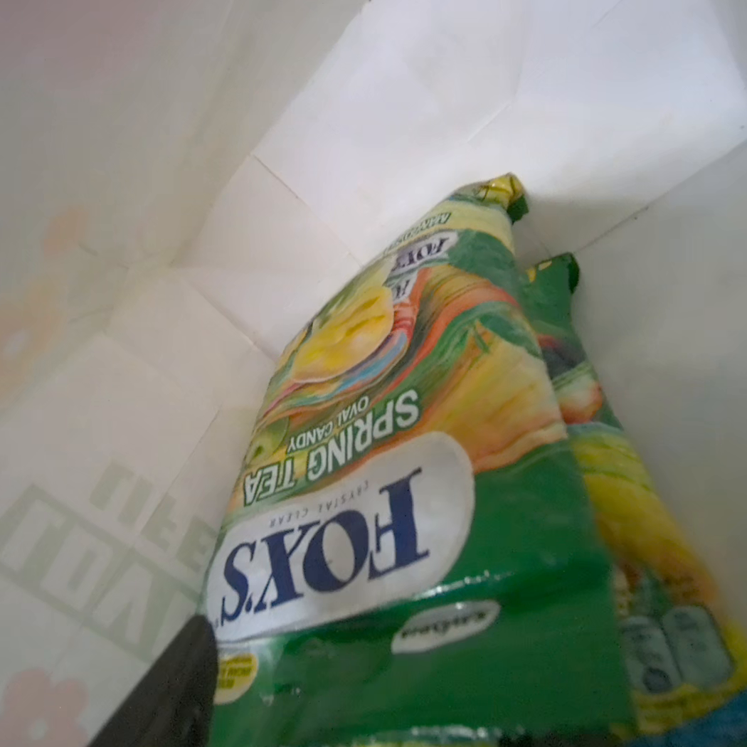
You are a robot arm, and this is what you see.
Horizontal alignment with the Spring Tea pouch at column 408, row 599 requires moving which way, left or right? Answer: right
